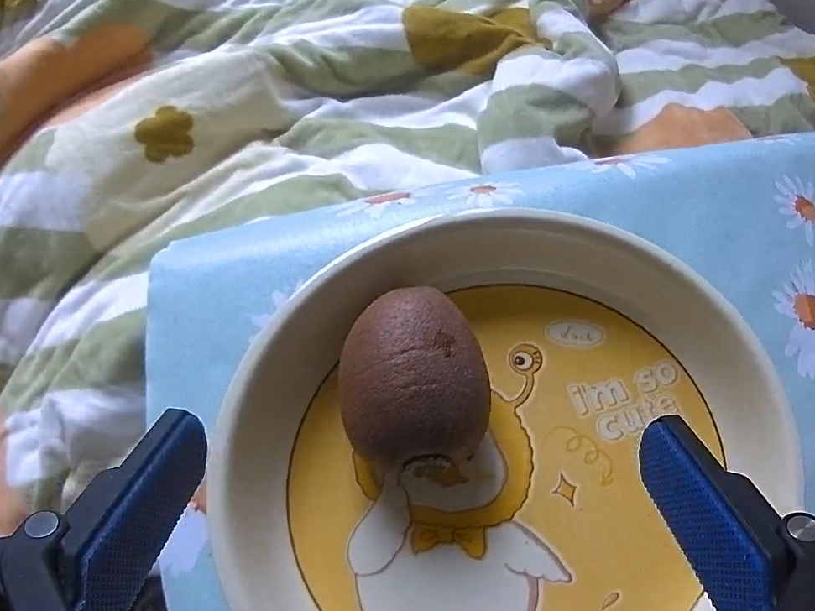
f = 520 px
Relative to the camera, the flowered quilt at (58, 116) sits at a depth of 488 mm.
The real-world width of the brown kiwi at (412, 381) is close to 46 mm.
The brown kiwi at (412, 381) is at a depth of 150 mm.
